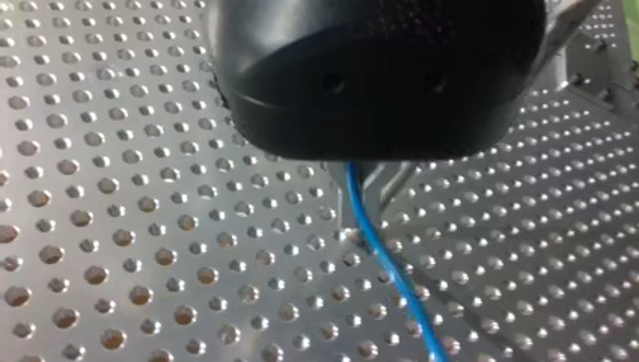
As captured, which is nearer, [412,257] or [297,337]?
[297,337]

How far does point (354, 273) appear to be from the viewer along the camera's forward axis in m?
0.23

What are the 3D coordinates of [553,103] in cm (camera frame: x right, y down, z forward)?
(18.8, -7.6, 37.8)

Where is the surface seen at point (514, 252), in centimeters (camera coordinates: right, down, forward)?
(11.3, 3.4, 27.3)

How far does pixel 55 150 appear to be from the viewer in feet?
0.71

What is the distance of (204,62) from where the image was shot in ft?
0.92

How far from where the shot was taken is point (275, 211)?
0.24m

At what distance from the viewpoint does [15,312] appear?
0.577 feet

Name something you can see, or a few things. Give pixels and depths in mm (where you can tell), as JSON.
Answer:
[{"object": "perforated worktop", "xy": [113, 187], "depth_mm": 218}, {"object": "blue cable", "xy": [388, 264]}]

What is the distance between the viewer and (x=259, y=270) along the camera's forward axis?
216 mm

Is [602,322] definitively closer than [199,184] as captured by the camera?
No

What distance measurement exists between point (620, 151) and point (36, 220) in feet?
1.32

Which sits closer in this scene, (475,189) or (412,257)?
(412,257)

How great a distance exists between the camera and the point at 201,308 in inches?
7.81

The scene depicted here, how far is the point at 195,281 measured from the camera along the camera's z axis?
0.20 m

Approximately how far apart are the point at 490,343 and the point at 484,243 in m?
0.06

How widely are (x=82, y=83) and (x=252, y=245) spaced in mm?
126

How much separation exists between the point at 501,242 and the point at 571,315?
0.06 metres
